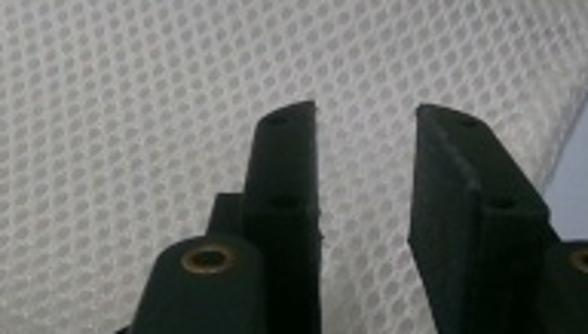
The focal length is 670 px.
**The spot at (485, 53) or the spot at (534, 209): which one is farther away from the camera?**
the spot at (485, 53)

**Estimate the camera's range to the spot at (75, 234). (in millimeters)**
133 millimetres

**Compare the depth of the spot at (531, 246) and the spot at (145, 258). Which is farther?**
the spot at (145, 258)

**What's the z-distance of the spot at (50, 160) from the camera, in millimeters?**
142 millimetres

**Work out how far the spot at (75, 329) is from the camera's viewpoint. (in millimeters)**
116 millimetres

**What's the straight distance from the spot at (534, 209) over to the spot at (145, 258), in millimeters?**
79 millimetres

